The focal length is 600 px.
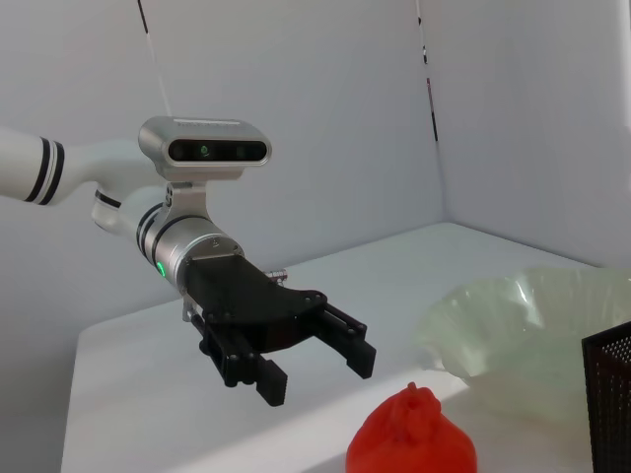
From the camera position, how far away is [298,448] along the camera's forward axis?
1.547 ft

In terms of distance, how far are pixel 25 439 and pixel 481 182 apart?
2.490ft

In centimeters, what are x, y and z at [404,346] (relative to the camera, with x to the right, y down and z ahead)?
(8.3, 10.9, 60.2)

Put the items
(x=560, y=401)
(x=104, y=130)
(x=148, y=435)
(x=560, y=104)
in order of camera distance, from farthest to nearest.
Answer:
(x=104, y=130) → (x=560, y=104) → (x=148, y=435) → (x=560, y=401)

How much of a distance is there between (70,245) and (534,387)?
65.0 centimetres

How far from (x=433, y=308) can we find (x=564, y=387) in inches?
4.98

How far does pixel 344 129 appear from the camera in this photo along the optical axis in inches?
36.14

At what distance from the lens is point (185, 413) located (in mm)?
559

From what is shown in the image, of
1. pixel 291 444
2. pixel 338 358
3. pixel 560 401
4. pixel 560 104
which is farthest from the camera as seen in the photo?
pixel 560 104

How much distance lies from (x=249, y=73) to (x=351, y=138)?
0.600 feet

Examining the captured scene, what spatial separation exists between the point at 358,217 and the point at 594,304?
1.514ft

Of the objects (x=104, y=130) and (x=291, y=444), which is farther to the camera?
(x=104, y=130)

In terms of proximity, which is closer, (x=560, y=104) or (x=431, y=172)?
(x=560, y=104)

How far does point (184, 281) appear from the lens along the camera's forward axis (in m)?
0.40

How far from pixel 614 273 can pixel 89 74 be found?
2.194 ft

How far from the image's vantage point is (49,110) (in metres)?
0.79

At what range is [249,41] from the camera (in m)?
0.84

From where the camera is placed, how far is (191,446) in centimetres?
50.4

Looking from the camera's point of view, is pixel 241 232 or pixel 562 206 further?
pixel 241 232

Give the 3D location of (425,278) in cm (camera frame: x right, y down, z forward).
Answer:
(13.4, 5.3, 77.3)

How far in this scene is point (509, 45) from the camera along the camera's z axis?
75.0 centimetres

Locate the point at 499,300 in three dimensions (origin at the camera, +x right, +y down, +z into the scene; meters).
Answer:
(0.169, 0.059, 0.572)

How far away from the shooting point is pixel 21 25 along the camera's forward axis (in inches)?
29.67
